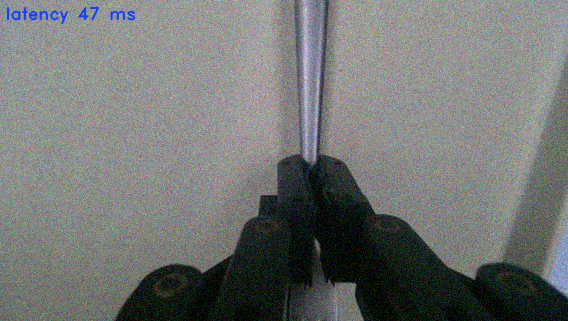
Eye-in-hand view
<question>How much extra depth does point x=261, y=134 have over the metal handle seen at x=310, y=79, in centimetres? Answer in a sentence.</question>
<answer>Relative to the metal handle seen at x=310, y=79, point x=261, y=134 is further back by 2.3 cm.</answer>
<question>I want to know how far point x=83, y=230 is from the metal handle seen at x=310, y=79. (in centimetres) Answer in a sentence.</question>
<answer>Measured in 3D, the distance from point x=83, y=230 to the metal handle seen at x=310, y=79 is 10.7 cm.</answer>
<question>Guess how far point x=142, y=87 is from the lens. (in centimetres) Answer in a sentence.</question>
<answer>In camera coordinates, point x=142, y=87 has a depth of 11.6 cm.</answer>
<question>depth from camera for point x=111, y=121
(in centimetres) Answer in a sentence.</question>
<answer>The camera's distance to point x=111, y=121 comes out to 11.6 cm.</answer>
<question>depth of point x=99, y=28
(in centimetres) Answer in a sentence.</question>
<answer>The photo places point x=99, y=28 at a depth of 11.5 cm.</answer>
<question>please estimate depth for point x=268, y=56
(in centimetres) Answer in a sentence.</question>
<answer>The camera's distance to point x=268, y=56 comes out to 11.6 cm.</answer>
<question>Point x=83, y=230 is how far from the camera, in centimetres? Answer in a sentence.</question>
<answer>The z-distance from the camera to point x=83, y=230 is 11.7 cm.</answer>
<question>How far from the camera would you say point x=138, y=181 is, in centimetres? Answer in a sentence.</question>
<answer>The estimated depth of point x=138, y=181 from the camera is 11.7 cm.</answer>
